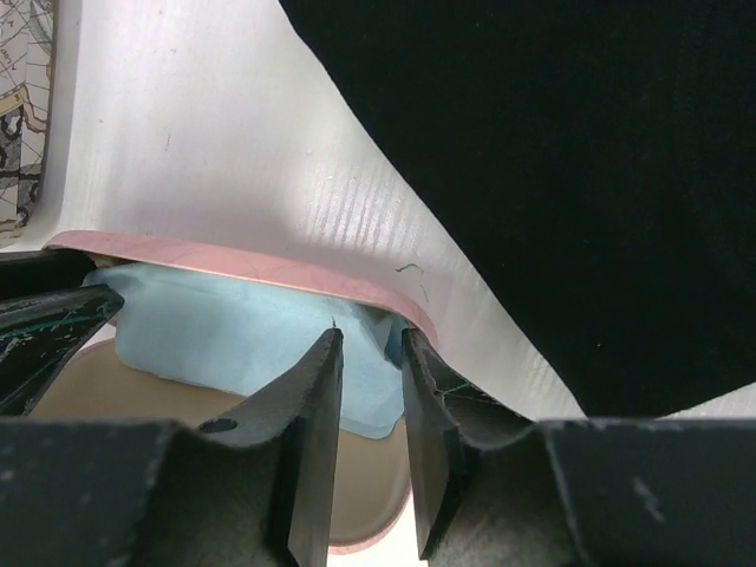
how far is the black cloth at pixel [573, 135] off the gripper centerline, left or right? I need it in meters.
Something like 0.063 meters to the right.
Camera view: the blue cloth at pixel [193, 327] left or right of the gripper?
Left, no doubt.
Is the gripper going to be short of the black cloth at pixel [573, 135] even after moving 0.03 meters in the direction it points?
yes
